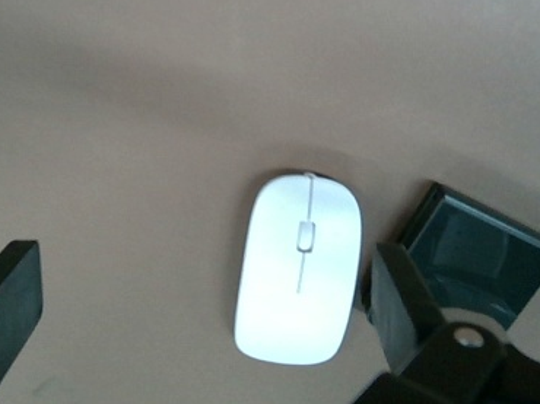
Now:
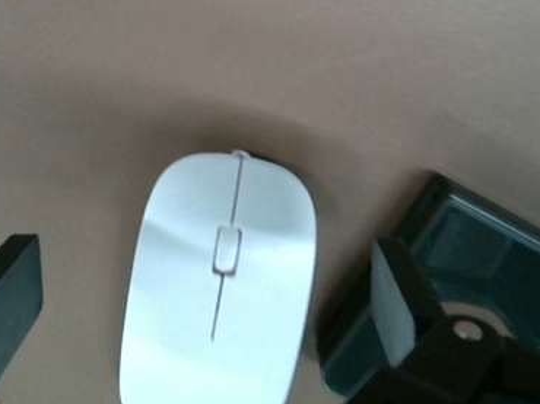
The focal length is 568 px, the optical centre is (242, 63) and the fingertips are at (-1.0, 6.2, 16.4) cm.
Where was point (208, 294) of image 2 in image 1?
[295, 264]
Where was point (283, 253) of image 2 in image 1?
[341, 236]
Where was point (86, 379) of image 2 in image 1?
[207, 329]
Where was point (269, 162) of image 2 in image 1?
[329, 179]
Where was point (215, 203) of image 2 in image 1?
[297, 207]
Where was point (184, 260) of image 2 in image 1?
[279, 243]
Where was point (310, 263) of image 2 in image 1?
[358, 243]
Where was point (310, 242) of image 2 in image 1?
[357, 230]
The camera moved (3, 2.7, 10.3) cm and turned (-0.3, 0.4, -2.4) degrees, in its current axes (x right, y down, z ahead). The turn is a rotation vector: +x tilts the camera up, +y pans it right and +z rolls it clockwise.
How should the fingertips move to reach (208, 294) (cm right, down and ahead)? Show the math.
In image 1: (295, 264)
Lens distortion: small
With the camera's turn undone = (295, 264) rotated by (0.3, -0.4, 2.4) degrees = (283, 262)
Shift in x = 283 - 208 = 75 px
Pixels from centre = 283 - 242 = 41 px
Depth = (focal length * move right - pixels from centre * move ahead) / shift = (568 * 3 - 41 * 10.3) / 75 = (1704 - 422.3) / 75 = 1281.7 / 75 = 17.1 cm
Right of the camera = (x - centre x) * depth / focal length = (208 - 242) * 17.1 / 568 = -1.0 cm
Down from the camera = (y - centre y) * depth / focal length = (294 - 63) * 17.1 / 568 = 7.0 cm
From the fingertips = (right, down, depth) - fingertips = (-1.0, 7.0, 17.1) - (-1.0, 6.2, 16.4) = (0.0, 0.8, 0.7) cm
Would closing now pinch that exact spot? maybe
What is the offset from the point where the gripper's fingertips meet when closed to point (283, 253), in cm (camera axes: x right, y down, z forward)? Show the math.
In image 1: (341, 236)
Lens distortion: small
With the camera's turn undone = (341, 236) rotated by (0.3, -0.4, 2.4) degrees = (330, 236)
Shift in x = 330 - 283 = 47 px
Pixels from centre = 330 - 242 = 88 px
Depth = (focal length * move right - pixels from centre * move ahead) / shift = (568 * 3 - 88 * 10.3) / 47 = (1704 - 906.4) / 47 = 797.6 / 47 = 17.0 cm
Right of the camera = (x - centre x) * depth / focal length = (283 - 242) * 17.0 / 568 = 1.2 cm
Down from the camera = (y - centre y) * depth / focal length = (253 - 63) * 17.0 / 568 = 5.7 cm
From the fingertips = (right, down, depth) - fingertips = (1.2, 5.7, 17.0) - (-1.0, 6.2, 16.4) = (2.2, -0.5, 0.6) cm
Would closing now pinch that exact spot? maybe
